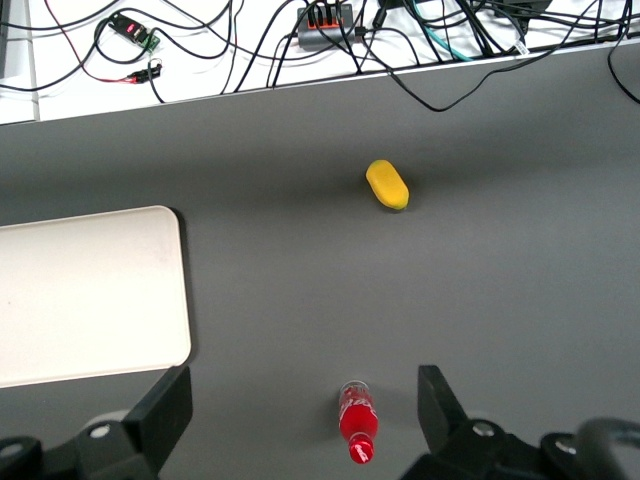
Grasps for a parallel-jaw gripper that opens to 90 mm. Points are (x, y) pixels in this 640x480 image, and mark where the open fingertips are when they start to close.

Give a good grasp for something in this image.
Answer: [[366, 193], [403, 178]]

